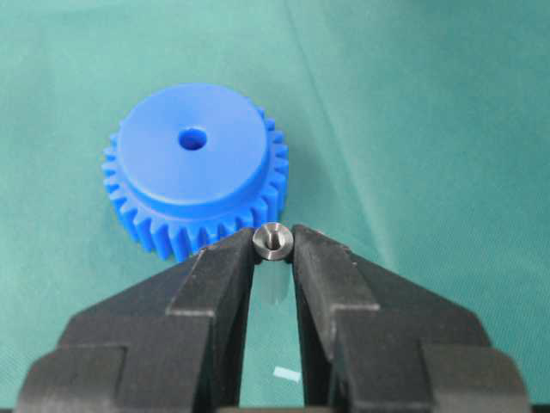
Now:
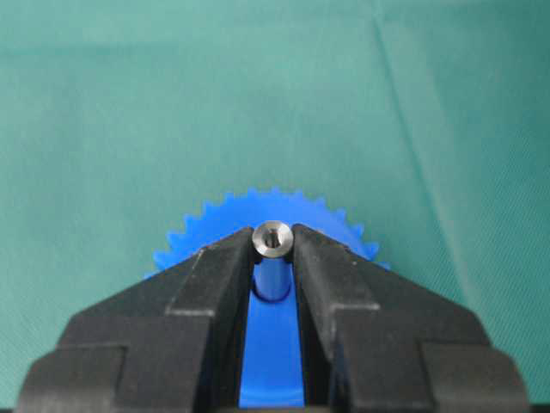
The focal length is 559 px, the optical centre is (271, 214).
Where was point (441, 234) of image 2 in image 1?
[328, 115]
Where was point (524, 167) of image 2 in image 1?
[390, 68]
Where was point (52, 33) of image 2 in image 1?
[30, 0]
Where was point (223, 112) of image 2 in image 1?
[164, 45]
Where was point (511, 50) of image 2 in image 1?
out of view
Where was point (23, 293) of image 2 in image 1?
[17, 173]
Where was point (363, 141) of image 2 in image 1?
[270, 58]
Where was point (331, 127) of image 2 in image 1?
[245, 51]
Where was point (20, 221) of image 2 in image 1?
[12, 127]
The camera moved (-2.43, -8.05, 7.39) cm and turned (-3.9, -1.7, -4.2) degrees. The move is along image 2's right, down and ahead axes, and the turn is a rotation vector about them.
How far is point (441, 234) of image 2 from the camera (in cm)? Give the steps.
In image 1: (328, 115)
Lens distortion: small
Corrected for the turn = (328, 115) rotated by (3.9, 1.7, 4.2) degrees = (354, 80)
Disparity in y = 80 - 234 = -154 px
Pixels from centre = 80 - 214 = -134 px
Depth = (focal length * move down - pixels from centre * move ahead) / disparity = (559 * (-8.05) - (-134) * 7.39) / (-154) = (-4499.95 - (-990.26)) / (-154) = -3509.69 / (-154) = 22.8 cm
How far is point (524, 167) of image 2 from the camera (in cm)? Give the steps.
In image 1: (390, 68)
Lens distortion: small
Corrected for the turn = (390, 68) rotated by (3.9, 1.7, 4.2) degrees = (422, 35)
Disparity in y = 35 - 167 = -132 px
Pixels from centre = 35 - 214 = -179 px
Depth = (focal length * move down - pixels from centre * move ahead) / disparity = (559 * (-8.05) - (-179) * 7.39) / (-132) = (-4499.95 - (-1322.81)) / (-132) = -3177.14 / (-132) = 24.1 cm
